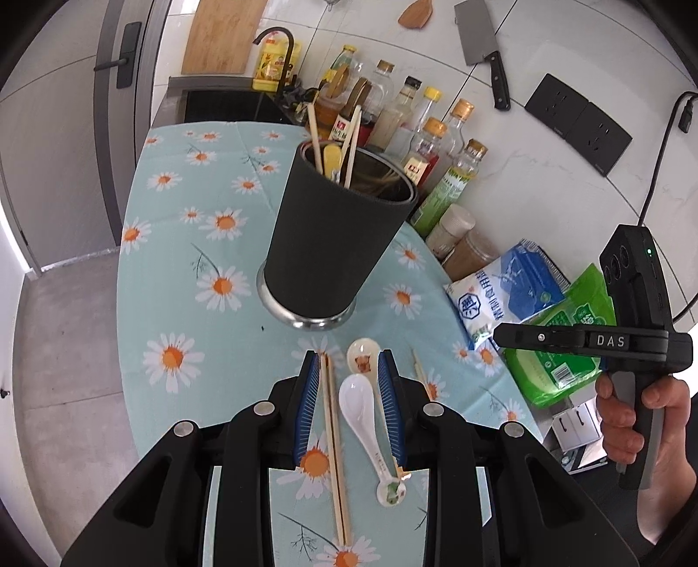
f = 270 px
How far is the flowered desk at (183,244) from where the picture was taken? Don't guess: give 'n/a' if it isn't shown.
Somewhere near 0.281m.
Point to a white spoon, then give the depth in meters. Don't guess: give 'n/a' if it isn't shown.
(359,404), 0.233m
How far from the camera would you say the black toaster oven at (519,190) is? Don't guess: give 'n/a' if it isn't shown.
n/a
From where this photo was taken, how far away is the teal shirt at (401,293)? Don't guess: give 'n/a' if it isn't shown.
n/a
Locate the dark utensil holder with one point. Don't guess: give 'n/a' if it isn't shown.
(336,236)
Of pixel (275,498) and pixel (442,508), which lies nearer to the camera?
Closer: pixel (442,508)
